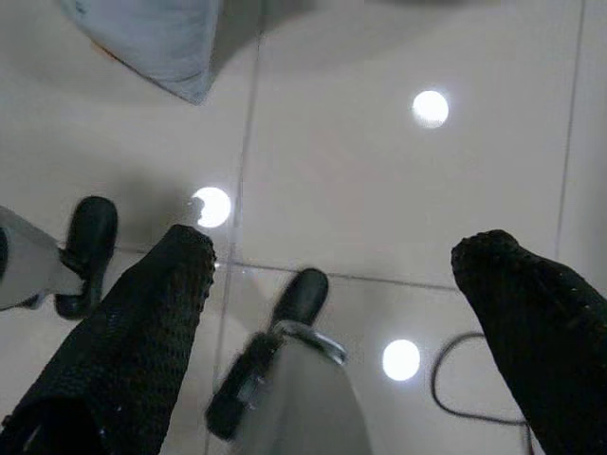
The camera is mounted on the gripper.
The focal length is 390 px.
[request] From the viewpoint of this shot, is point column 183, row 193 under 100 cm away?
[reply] yes
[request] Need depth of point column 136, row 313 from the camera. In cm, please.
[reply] The camera is 6.6 cm from point column 136, row 313.
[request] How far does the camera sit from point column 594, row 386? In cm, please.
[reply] About 6.0 cm.
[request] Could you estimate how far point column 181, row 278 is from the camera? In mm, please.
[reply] Depth: 79 mm.
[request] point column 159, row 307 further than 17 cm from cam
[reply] no
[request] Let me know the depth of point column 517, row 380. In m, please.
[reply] 0.079 m from the camera.
